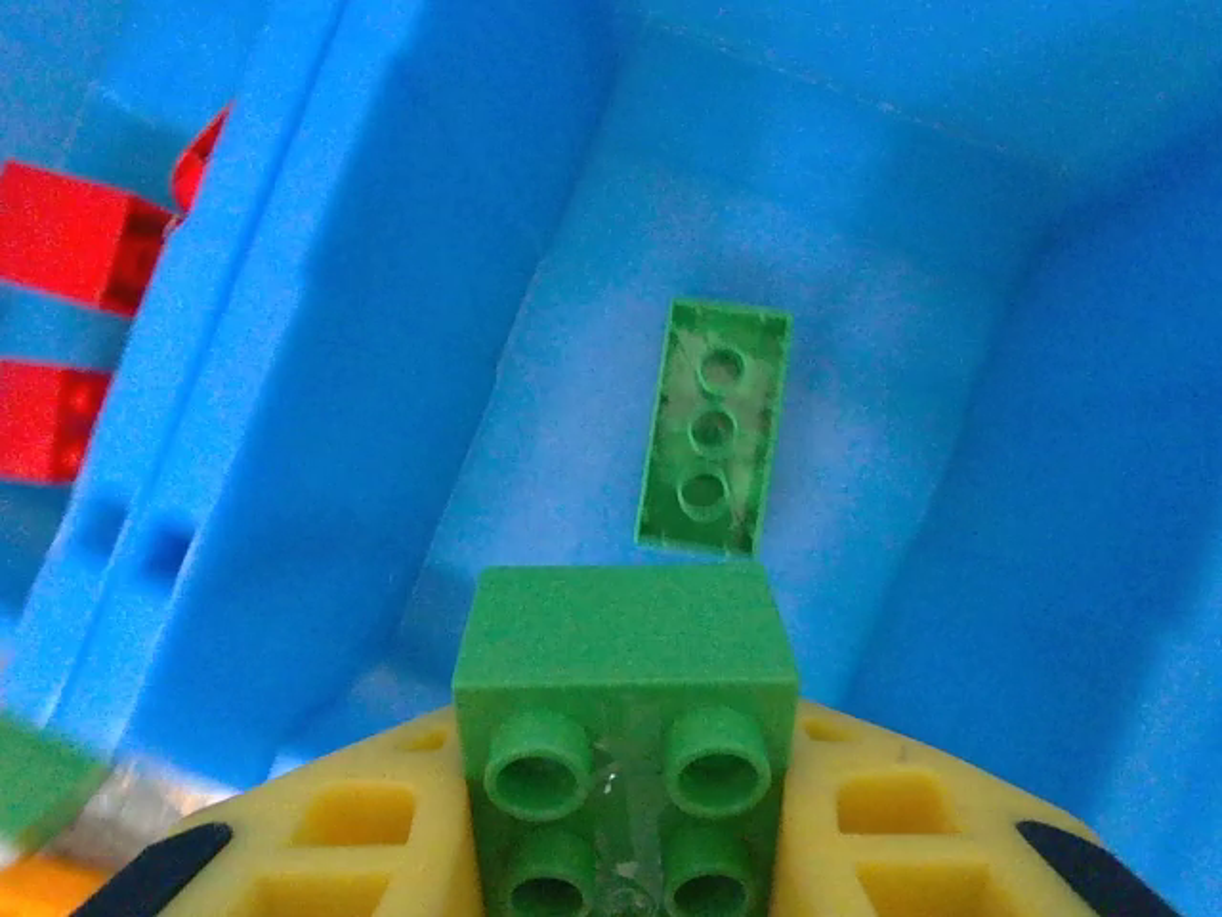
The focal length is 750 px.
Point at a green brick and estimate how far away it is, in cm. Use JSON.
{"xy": [625, 696], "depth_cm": 6.8}
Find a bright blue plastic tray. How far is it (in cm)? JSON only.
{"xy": [384, 386], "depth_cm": 14.9}
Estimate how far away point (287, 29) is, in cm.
11.0
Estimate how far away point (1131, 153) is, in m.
0.171
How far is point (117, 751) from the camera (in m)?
0.113
